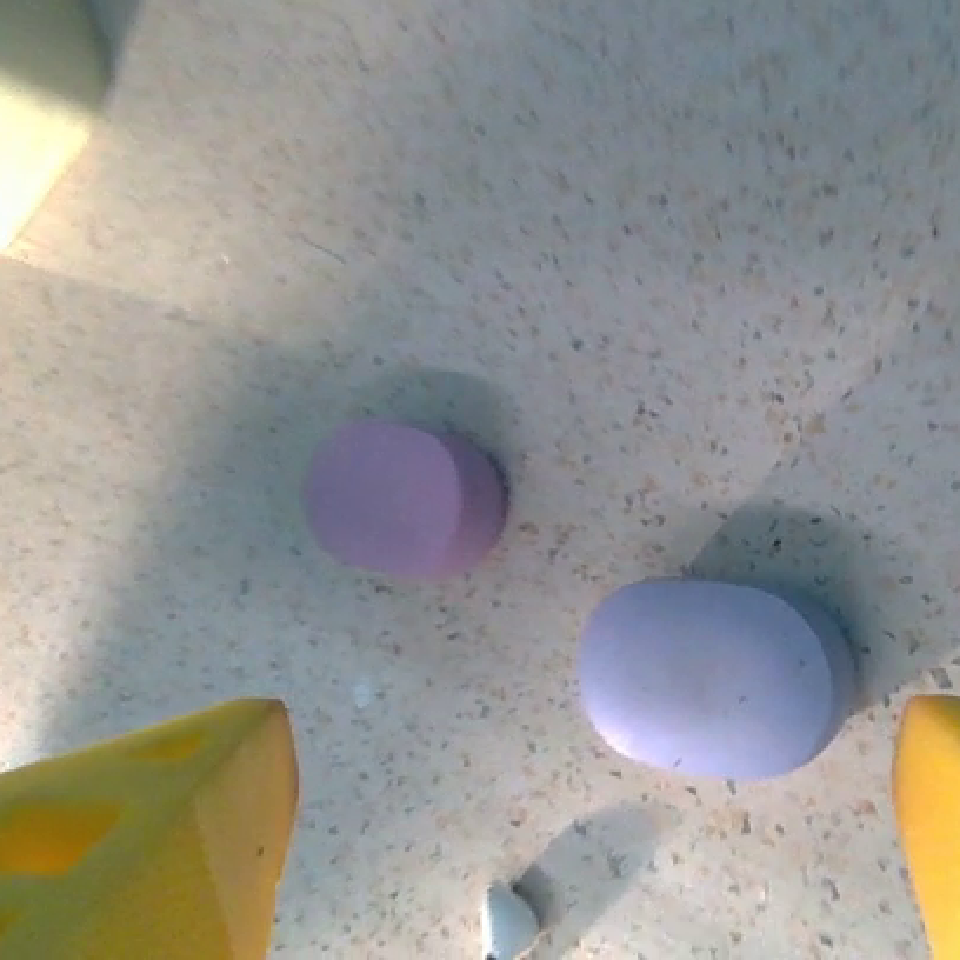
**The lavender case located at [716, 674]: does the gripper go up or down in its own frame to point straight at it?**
down

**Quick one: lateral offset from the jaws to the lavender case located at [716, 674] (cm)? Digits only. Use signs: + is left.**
-2.6

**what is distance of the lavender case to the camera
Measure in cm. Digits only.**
18.9

